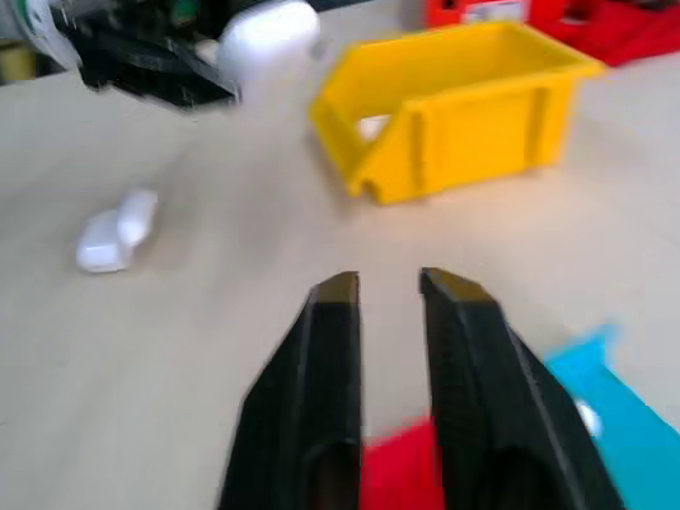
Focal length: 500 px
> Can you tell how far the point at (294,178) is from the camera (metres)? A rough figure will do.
0.41 m.
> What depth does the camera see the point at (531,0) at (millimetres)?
560 mm.
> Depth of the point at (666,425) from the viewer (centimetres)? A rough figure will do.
21 cm.
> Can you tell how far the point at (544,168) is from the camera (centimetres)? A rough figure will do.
40 cm.
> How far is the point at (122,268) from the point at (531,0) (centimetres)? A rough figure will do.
52 cm.
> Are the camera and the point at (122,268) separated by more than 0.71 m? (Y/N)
N.
